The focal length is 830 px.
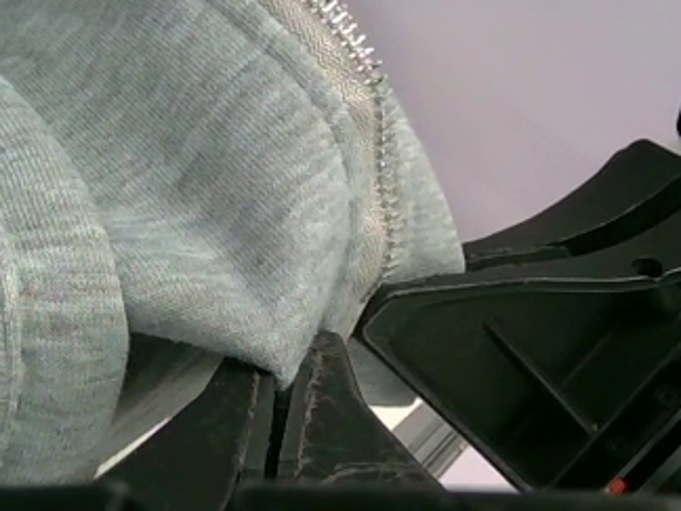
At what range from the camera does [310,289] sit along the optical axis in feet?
0.458

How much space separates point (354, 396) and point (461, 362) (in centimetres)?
9.6

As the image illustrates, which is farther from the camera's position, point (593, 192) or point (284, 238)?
point (593, 192)

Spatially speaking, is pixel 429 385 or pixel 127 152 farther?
pixel 429 385

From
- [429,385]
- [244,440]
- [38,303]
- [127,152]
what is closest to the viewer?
[244,440]

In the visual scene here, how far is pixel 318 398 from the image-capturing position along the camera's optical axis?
106 millimetres

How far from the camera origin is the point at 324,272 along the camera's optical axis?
0.147 metres

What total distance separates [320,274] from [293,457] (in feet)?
0.194

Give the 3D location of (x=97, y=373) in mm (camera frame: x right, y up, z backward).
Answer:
(-36, -17, -123)

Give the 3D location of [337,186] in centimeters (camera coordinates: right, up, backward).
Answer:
(0.0, 1.2, -14.5)

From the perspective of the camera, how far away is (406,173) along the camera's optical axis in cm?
16.4

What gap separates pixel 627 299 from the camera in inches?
8.46

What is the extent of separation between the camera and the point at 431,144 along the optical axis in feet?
2.307

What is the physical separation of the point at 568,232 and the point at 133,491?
172 millimetres

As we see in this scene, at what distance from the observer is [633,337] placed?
8.54 inches

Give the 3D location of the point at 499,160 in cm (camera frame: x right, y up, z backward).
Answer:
(13.2, 7.9, -68.2)

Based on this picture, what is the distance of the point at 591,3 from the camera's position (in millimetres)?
626

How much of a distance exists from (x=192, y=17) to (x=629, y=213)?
0.472ft

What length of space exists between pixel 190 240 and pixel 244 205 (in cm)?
1.1

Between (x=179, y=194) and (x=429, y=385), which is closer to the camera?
(x=179, y=194)

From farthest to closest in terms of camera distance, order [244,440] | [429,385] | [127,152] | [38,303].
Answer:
[429,385] > [127,152] > [38,303] > [244,440]

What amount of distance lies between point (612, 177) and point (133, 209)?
157 millimetres

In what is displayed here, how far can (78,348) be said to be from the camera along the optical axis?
0.119m
